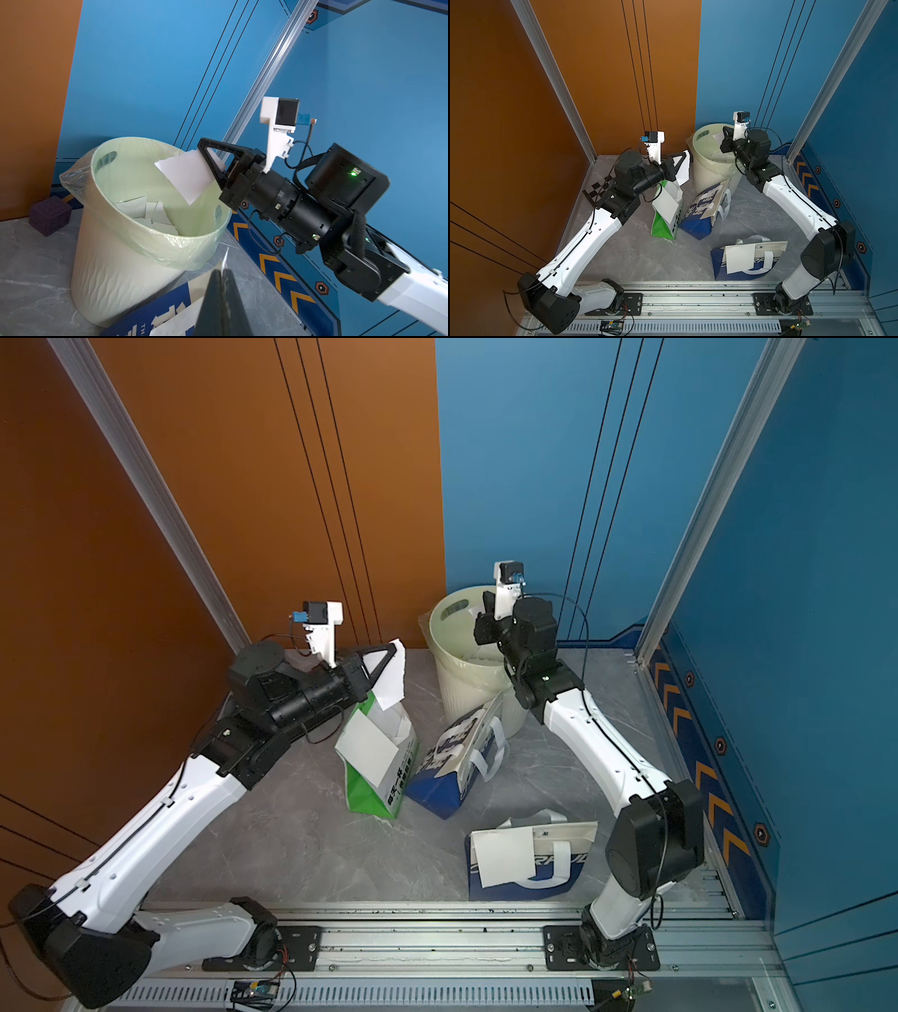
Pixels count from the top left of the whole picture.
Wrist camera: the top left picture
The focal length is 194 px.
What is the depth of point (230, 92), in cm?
72.0
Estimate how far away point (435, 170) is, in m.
0.504
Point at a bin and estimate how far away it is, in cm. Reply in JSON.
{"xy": [119, 249], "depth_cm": 27.6}
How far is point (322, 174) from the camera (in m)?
0.237
